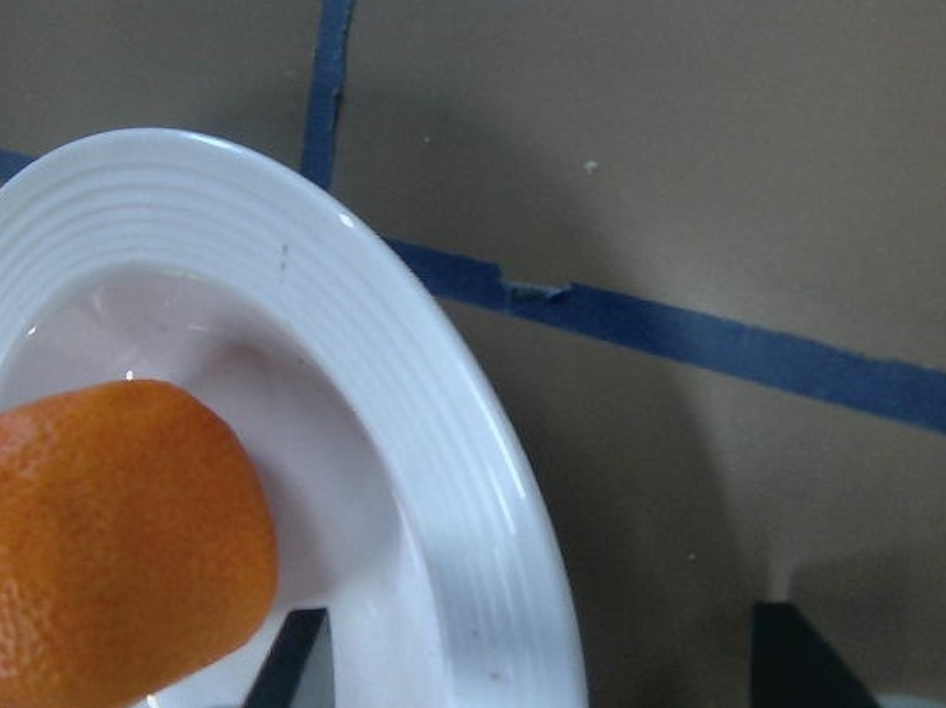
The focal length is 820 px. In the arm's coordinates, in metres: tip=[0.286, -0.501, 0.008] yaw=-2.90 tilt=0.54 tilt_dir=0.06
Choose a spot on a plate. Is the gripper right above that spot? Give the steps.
Plate: pixel (159, 253)
Going straight down, the gripper lands at: (536, 634)
Error right in the picture ≈ -0.081 m
Error up in the picture ≈ 0.078 m
Picture right, in the arm's axes = (cos(yaw), sin(yaw)) = (cos(-2.90), sin(-2.90)) = (-0.971, -0.239)
Picture up, in the arm's axes = (-sin(yaw), cos(yaw)) = (0.239, -0.971)
Move = error right · picture right + error up · picture up = -0.081 · (-0.971, -0.239) + 0.078 · (0.239, -0.971) = (0.097, -0.056) m
New position = tip + move = (0.286, -0.501) + (0.097, -0.056) = (0.383, -0.557) m
Length of the move = √(0.097² + (-0.056)²) = 0.112 m
Lined up (within 0.02 m)? 0.112 ≥ 0.02, so no
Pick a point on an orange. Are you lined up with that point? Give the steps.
Orange: pixel (95, 533)
Going straight down, the gripper lands at: (536, 634)
Error right in the picture ≈ -0.072 m
Error up in the picture ≈ 0.022 m
Picture right, in the arm's axes = (cos(yaw), sin(yaw)) = (cos(-2.90), sin(-2.90)) = (-0.971, -0.239)
Picture up, in the arm's axes = (-sin(yaw), cos(yaw)) = (0.239, -0.971)
Move = error right · picture right + error up · picture up = -0.072 · (-0.971, -0.239) + 0.022 · (0.239, -0.971) = (0.075, -0.004) m
New position = tip + move = (0.286, -0.501) + (0.075, -0.004) = (0.361, -0.505) m
Length of the move = √(0.075² + (-0.004)²) = 0.075 m
Lined up (within 0.02 m)? 0.075 ≥ 0.02, so no
